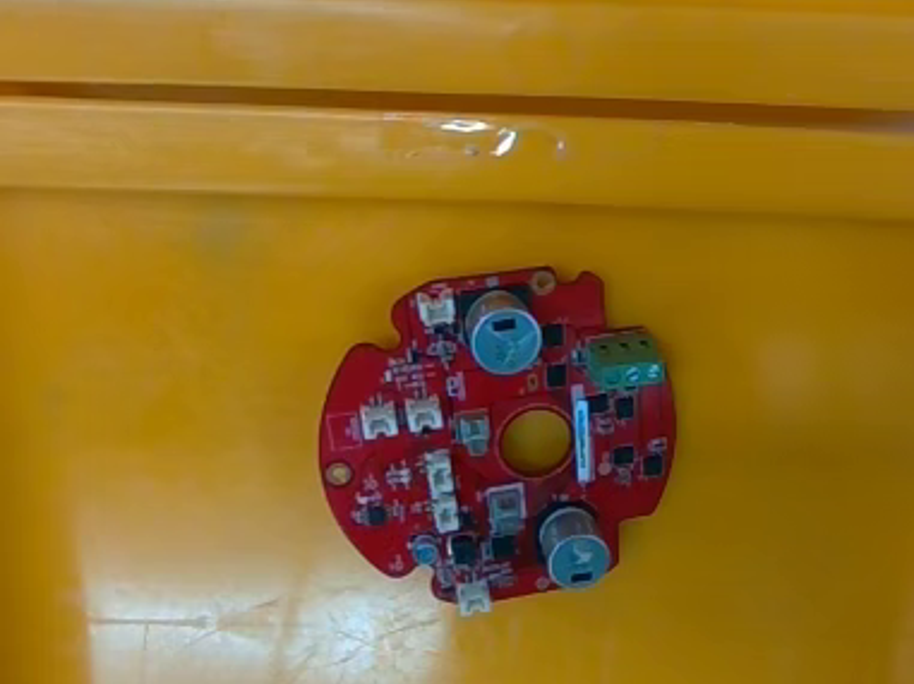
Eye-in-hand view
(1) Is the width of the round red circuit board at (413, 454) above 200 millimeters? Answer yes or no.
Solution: No.
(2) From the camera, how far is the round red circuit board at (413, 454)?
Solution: 236 millimeters.
